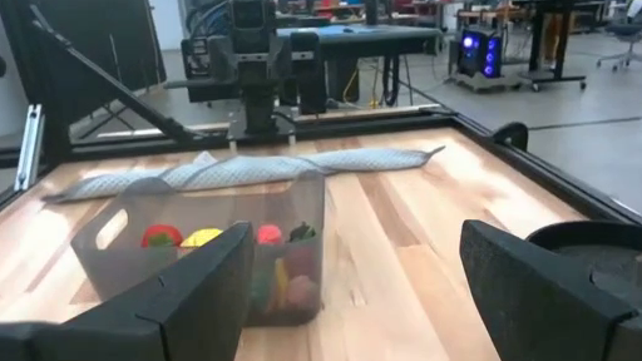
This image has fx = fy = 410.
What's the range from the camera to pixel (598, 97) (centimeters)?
Depth: 408.3 cm.
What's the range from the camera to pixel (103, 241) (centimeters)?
Depth: 37.5 cm.
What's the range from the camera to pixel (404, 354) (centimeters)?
Depth: 29.7 cm.
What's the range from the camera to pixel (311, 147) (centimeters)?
Depth: 71.8 cm.
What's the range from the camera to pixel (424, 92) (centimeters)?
Depth: 467.4 cm.
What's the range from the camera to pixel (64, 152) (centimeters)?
Depth: 70.6 cm.
